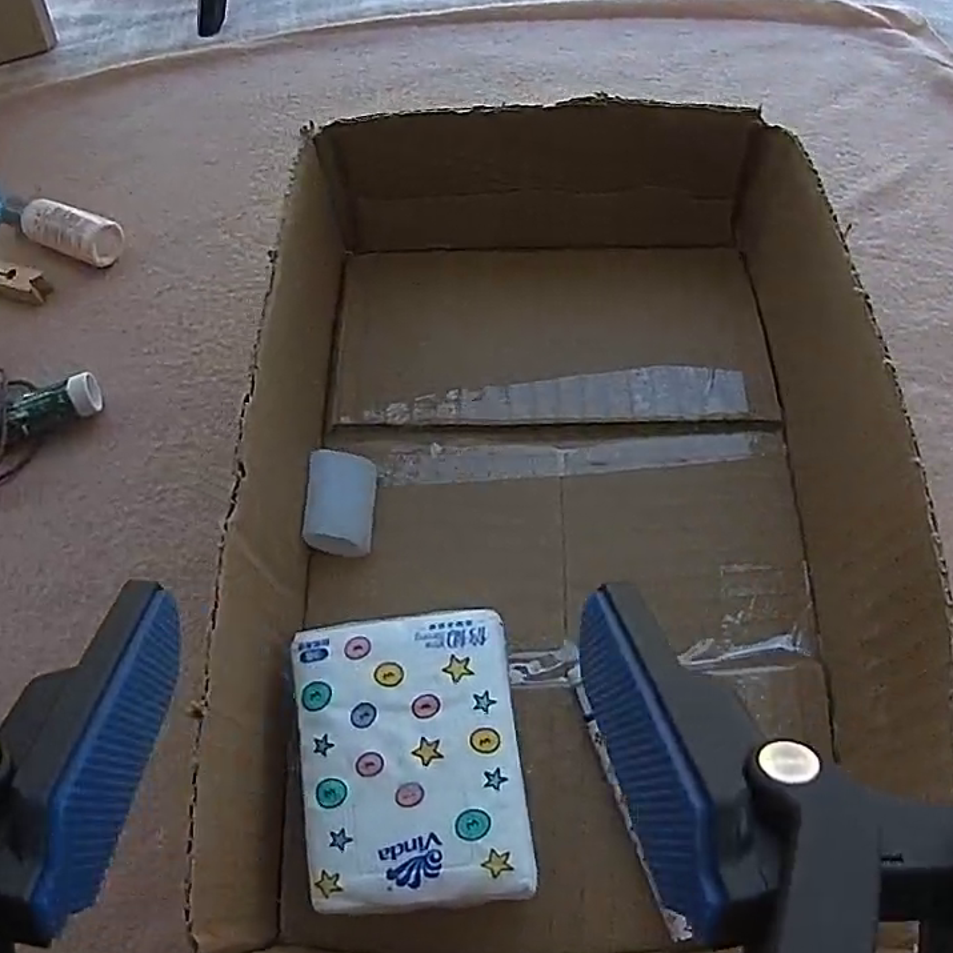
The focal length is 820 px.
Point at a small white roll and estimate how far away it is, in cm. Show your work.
Pixel: (340, 501)
Endpoints: (334, 556), (345, 453)
Size in pixels = √((345 - 334)² + (556 - 453)²) = 104 px
Real size ≈ 3.2 cm
Distance = focal length · real size / size in pixels = 820 · 3.2 / 104 = 25.2 cm
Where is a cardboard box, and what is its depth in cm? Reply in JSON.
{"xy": [891, 395], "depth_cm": 18.9}
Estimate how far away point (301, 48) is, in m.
0.42
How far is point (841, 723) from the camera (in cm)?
19.1
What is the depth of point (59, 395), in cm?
28.8
